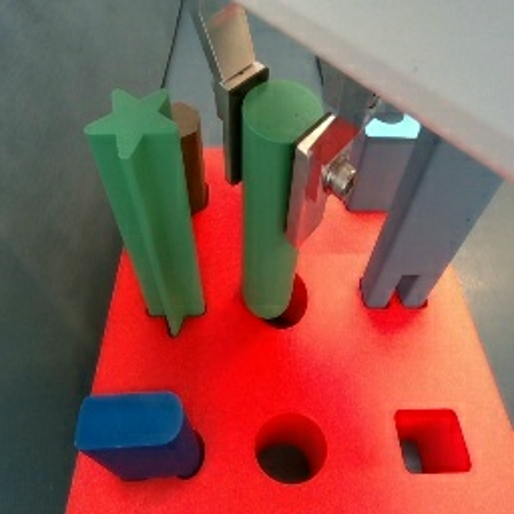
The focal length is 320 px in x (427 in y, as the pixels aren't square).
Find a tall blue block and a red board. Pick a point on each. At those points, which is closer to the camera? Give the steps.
Tall blue block: pixel (428, 221), depth: about 15.5 cm
Red board: pixel (221, 382), depth: about 17.8 cm
Comparison: 15.5 < 17.8
Closer: tall blue block
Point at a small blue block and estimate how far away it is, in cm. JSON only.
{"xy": [133, 434], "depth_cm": 11.6}
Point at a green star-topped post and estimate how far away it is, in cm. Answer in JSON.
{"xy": [145, 201], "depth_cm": 12.8}
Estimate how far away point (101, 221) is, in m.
0.263
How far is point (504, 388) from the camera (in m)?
0.230
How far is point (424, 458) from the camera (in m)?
0.198
